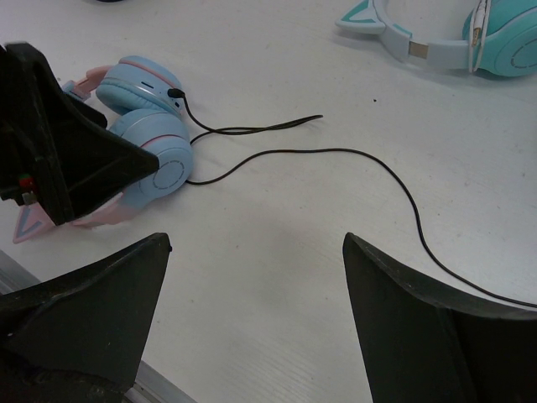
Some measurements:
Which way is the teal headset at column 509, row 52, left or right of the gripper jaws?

Right!

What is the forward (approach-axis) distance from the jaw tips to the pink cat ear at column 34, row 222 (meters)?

Approximately 0.125 meters.

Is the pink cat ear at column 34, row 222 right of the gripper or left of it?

I'd say left.

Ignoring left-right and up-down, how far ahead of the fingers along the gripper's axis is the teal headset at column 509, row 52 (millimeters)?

Around 194 millimeters to go.

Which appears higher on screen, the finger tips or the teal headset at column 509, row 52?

In the picture, the teal headset at column 509, row 52 appears higher than the finger tips.

